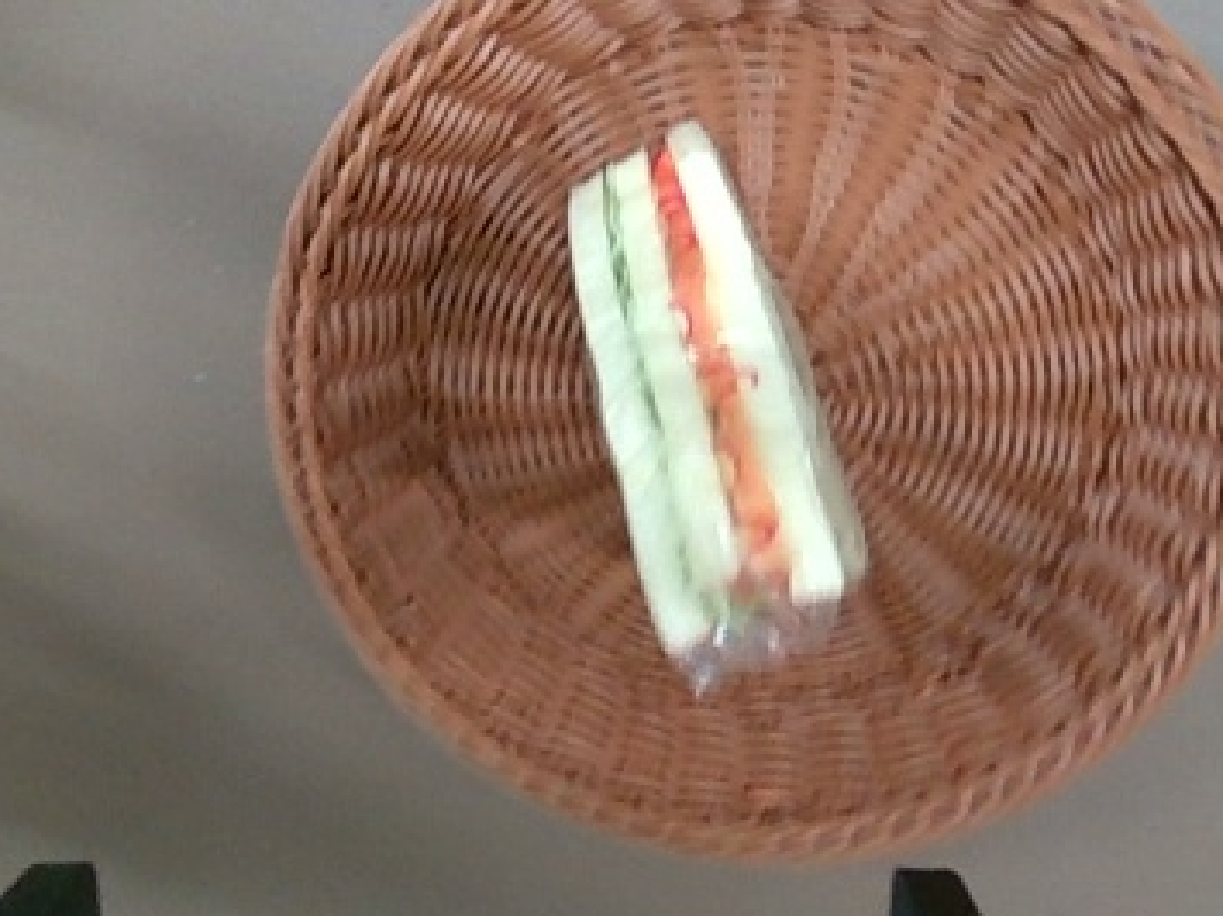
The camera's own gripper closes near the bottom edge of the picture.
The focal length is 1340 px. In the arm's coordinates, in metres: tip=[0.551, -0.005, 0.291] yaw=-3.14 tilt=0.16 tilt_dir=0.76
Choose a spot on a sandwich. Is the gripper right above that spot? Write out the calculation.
Sandwich: pixel (745, 528)
Where the gripper would land: (638, 461)
Error right in the picture ≈ 0.028 m
Error up in the picture ≈ -0.011 m
Picture right, in the arm's axes = (cos(yaw), sin(yaw)) = (cos(-3.14), sin(-3.14)) = (-1.000, -0.002)
Picture up, in the arm's axes = (-sin(yaw), cos(yaw)) = (0.002, -1.000)
Move = error right · picture right + error up · picture up = 0.028 · (-1.000, -0.002) + (-0.011) · (0.002, -1.000) = (-0.028, 0.011) m
Goal = tip + move = (0.551, -0.005) + (-0.028, 0.011) = (0.523, 0.006) m
Length of the move = √((-0.028)² + 0.011²) = 0.030 m
Lined up (within 0.02 m)? 0.030 ≥ 0.02, so no
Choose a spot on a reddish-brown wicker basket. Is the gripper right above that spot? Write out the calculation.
Reddish-brown wicker basket: pixel (1004, 191)
Where the gripper would land: (638, 461)
Error right in the picture ≈ 0.102 m
Error up in the picture ≈ 0.062 m
Picture right, in the arm's axes = (cos(yaw), sin(yaw)) = (cos(-3.14), sin(-3.14)) = (-1.000, -0.002)
Picture up, in the arm's axes = (-sin(yaw), cos(yaw)) = (0.002, -1.000)
Move = error right · picture right + error up · picture up = 0.102 · (-1.000, -0.002) + 0.062 · (0.002, -1.000) = (-0.102, -0.062) m
Goal = tip + move = (0.551, -0.005) + (-0.102, -0.062) = (0.449, -0.067) m
Length of the move = √((-0.102)² + (-0.062)²) = 0.119 m
Lined up (within 0.02 m)? 0.119 ≥ 0.02, so no
